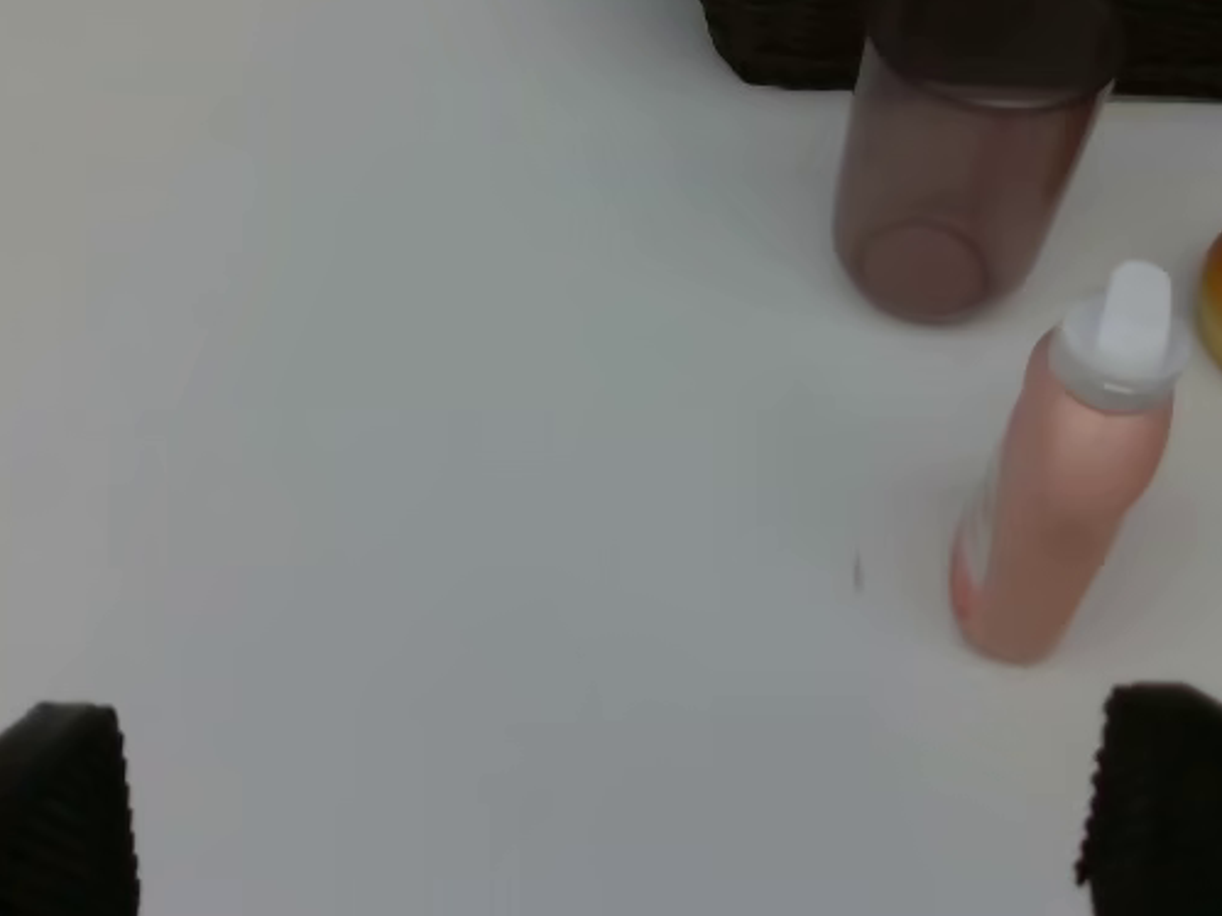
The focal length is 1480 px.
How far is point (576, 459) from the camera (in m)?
0.442
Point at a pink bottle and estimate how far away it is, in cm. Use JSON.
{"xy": [1081, 454], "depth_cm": 33.3}
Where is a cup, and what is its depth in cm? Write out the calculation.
Position in the image: (993, 50)
Opposite edges: (857, 89), (1068, 180)
Size in pixels = sqrt((1068 - 857)^2 + (180 - 89)^2) = 230 px
True size: about 6.5 cm
Distance from the camera = focal length * true size / size in pixels = 1480 * 6.5 / 230 = 41.8 cm
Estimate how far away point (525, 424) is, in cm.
44.9
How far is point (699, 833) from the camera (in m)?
0.377
